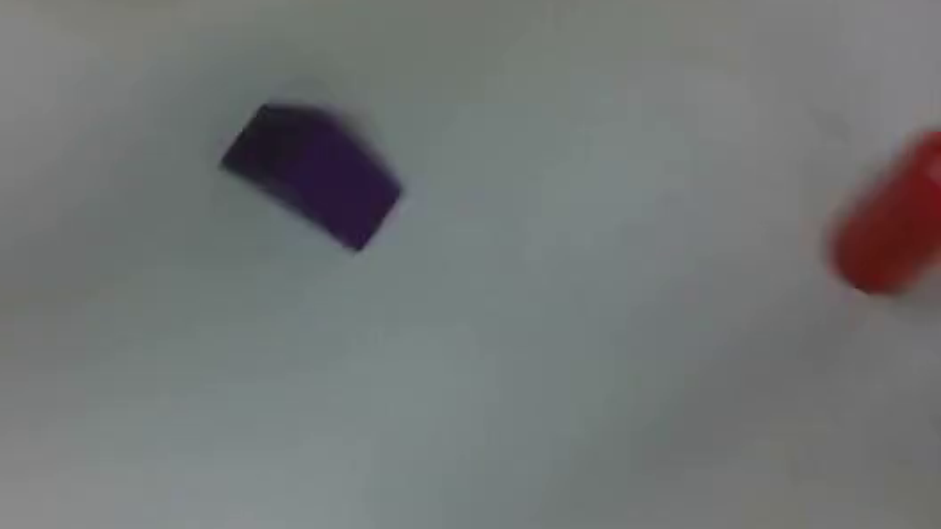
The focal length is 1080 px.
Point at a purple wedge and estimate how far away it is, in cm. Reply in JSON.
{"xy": [314, 175], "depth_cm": 34.7}
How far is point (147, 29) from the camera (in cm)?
38.4
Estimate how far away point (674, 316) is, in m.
0.353
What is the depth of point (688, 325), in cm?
35.2
